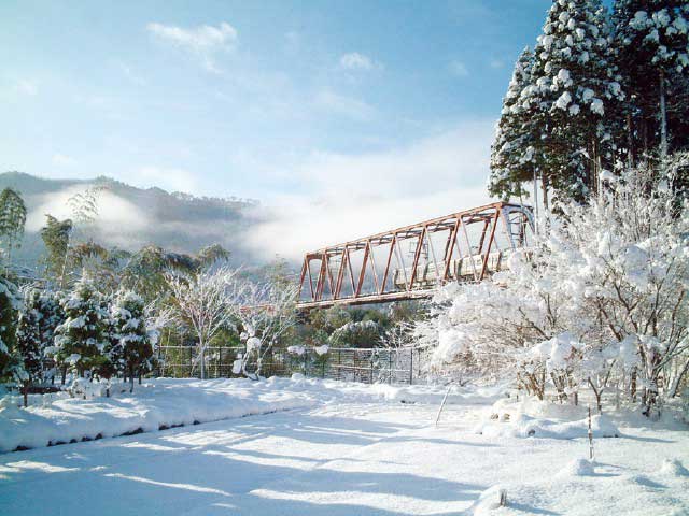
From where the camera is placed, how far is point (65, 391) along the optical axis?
1277 centimetres

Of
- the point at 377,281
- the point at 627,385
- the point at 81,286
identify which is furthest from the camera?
the point at 377,281

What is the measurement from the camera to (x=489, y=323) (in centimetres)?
895

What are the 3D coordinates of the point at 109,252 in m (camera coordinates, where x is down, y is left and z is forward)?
(-0.36, 14.43, 28.81)

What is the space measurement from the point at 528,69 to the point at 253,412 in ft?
51.5

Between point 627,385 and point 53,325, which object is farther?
point 53,325

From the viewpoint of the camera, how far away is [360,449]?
23.1ft

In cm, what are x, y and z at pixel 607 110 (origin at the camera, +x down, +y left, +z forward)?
(-477, -848, 1512)

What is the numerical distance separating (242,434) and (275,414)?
2599mm

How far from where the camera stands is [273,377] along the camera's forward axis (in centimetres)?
1750

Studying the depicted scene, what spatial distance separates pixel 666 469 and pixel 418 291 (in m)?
7.41

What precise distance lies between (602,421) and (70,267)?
26895 mm

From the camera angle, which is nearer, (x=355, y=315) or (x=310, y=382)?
(x=310, y=382)

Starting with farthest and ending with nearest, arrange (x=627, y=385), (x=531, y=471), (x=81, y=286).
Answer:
(x=81, y=286) > (x=627, y=385) > (x=531, y=471)

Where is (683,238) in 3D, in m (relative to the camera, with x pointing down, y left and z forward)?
(-0.40, -6.73, 9.33)

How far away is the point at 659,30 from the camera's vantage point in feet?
47.9

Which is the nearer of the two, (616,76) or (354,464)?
(354,464)

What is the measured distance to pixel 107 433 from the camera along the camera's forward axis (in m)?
8.44

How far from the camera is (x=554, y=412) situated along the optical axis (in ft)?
28.5

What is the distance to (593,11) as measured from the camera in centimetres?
1580

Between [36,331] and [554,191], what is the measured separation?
61.9 ft

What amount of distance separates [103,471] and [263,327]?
1860cm

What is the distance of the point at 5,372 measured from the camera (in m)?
8.03
